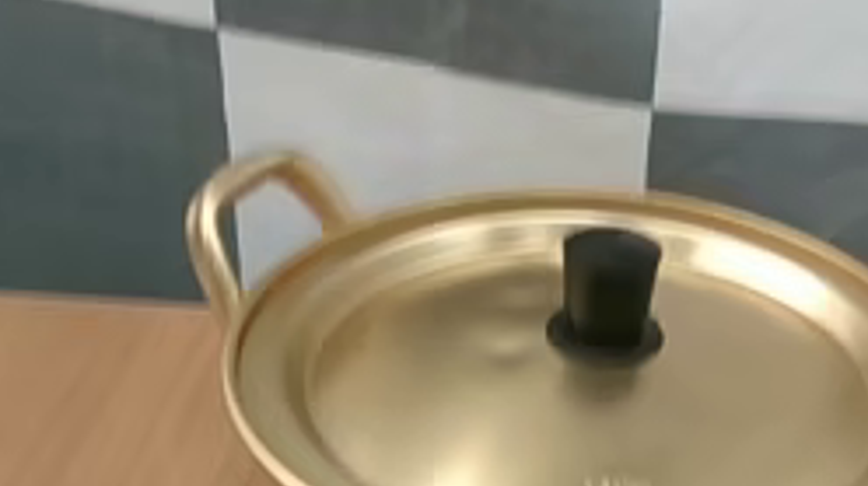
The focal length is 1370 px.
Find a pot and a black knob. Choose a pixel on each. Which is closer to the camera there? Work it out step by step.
Pot: at (729, 445), depth ≈ 27.9 cm
Black knob: at (603, 323), depth ≈ 30.8 cm
Compare the depths: 27.9 < 30.8
Closer to the camera: pot
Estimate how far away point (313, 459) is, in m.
0.272
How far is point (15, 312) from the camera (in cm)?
43.9
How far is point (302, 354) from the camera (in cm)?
31.0
